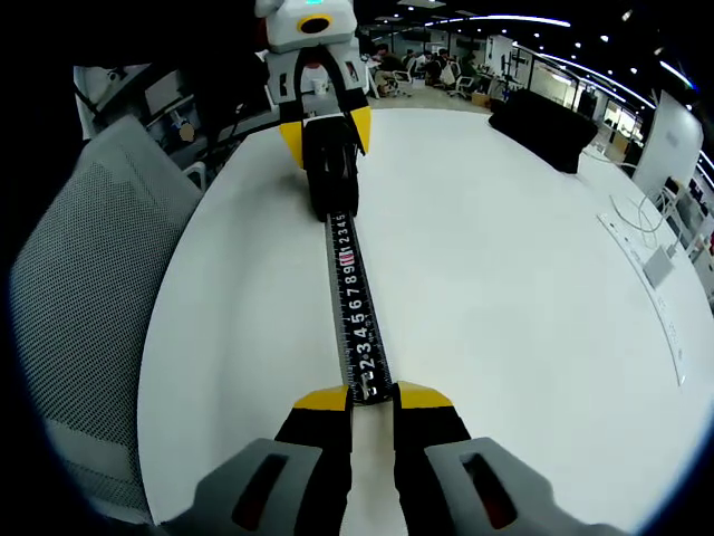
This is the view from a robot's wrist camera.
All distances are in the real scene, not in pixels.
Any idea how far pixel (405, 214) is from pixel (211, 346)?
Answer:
A string stretched from pixel (405, 214) to pixel (211, 346) would measure 7.9 inches.
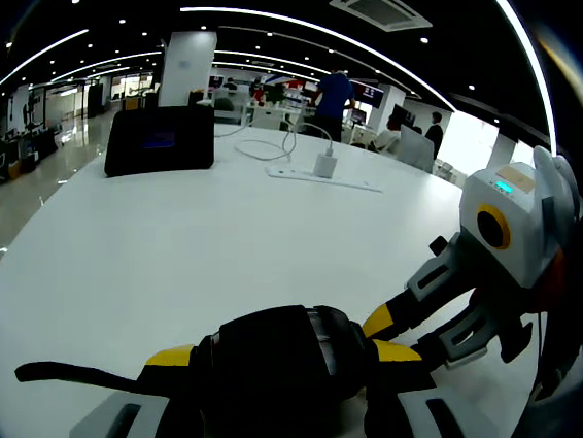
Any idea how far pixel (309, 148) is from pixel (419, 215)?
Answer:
A string stretched from pixel (309, 148) to pixel (419, 215) would measure 16.9 inches.
